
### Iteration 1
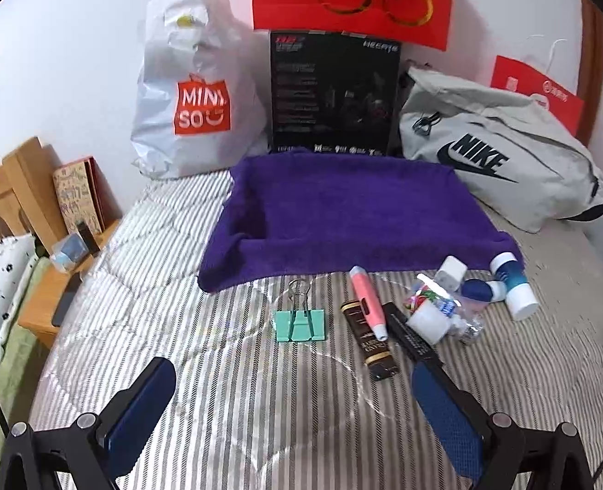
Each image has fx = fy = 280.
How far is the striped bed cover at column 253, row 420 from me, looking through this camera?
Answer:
Approx. 17.7 cm.
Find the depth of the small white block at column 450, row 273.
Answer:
Approx. 25.9 cm.
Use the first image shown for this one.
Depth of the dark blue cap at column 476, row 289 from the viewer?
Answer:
Approx. 23.4 cm.

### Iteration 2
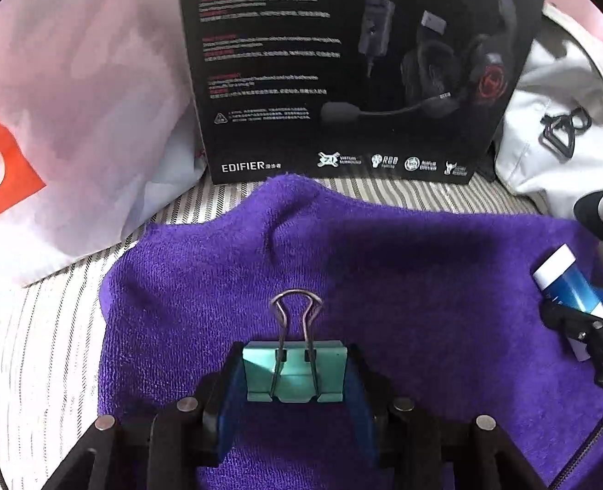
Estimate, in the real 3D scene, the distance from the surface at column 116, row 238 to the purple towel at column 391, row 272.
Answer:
Approx. 16.3 cm.
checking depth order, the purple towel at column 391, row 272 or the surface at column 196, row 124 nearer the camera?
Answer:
The purple towel at column 391, row 272.
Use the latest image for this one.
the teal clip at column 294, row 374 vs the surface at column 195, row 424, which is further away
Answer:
The teal clip at column 294, row 374.
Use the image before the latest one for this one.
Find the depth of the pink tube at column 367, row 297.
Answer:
Approx. 24.3 cm.
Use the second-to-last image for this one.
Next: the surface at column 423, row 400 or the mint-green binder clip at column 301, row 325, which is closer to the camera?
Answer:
The surface at column 423, row 400.
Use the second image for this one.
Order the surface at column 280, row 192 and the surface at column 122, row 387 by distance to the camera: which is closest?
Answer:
The surface at column 122, row 387.
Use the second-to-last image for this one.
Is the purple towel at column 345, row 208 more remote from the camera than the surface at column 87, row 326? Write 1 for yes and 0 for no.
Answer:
1
